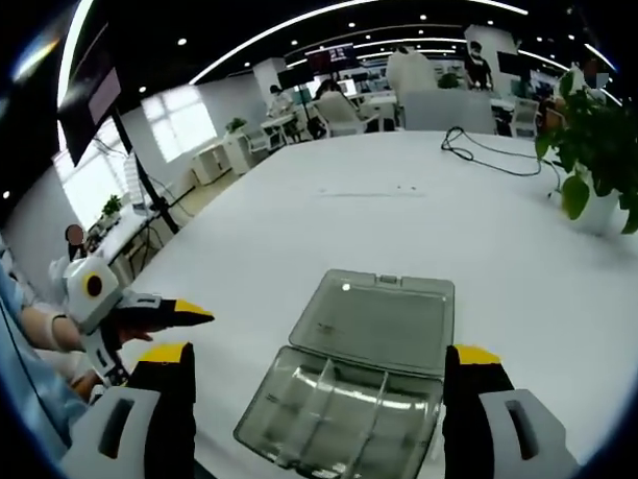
<question>Distance from camera: which is greater, the spot at x=340, y=84 or the box @ x=347, y=416? Format: JSON</question>
<answer>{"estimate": "spot at x=340, y=84"}</answer>
<question>Distance of the spot at x=348, y=298 from the lens in inches? Format: JSON</question>
<answer>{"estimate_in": 9.9}</answer>
<question>depth from camera for the spot at x=279, y=269
(in inches) Format: JSON</question>
<answer>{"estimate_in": 14.4}</answer>
<question>What depth does the camera see the spot at x=312, y=331 at in inches? Format: JSON</question>
<answer>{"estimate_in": 8.9}</answer>
<question>What's the depth of the spot at x=181, y=117 in this frame in inches? Format: JSON</question>
<answer>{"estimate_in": 144.9}</answer>
<question>Measure the spot at x=279, y=269 to the box @ x=347, y=416, straight line. (in inches) Format: JSON</question>
<answer>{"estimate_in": 10.0}</answer>
